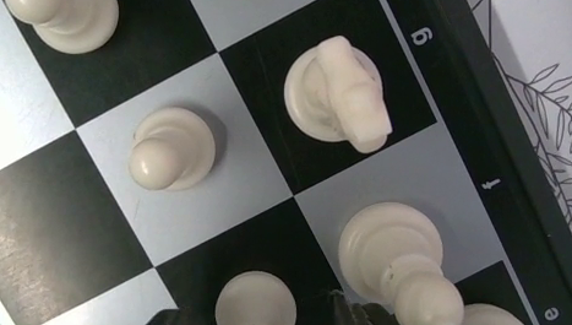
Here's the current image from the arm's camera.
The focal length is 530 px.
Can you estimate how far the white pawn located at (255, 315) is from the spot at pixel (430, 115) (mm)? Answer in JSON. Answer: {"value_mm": 51}
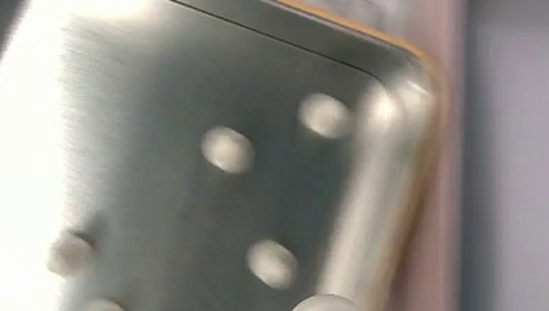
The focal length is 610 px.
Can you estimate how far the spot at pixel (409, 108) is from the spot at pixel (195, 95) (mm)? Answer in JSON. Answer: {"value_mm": 87}
